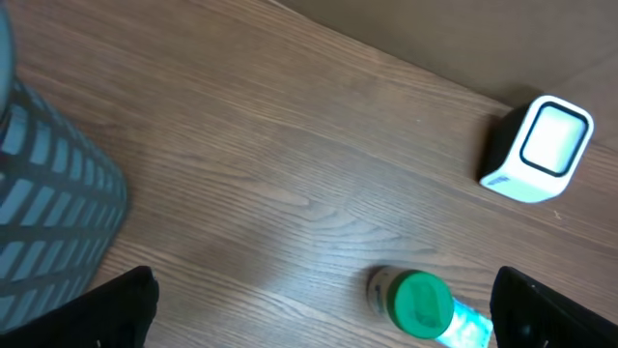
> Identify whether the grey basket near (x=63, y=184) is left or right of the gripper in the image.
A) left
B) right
A
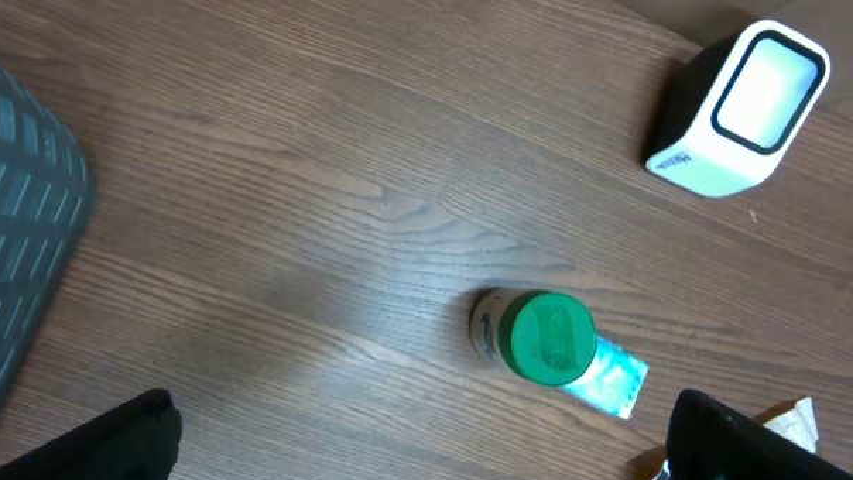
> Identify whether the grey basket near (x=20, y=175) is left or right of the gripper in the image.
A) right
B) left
B
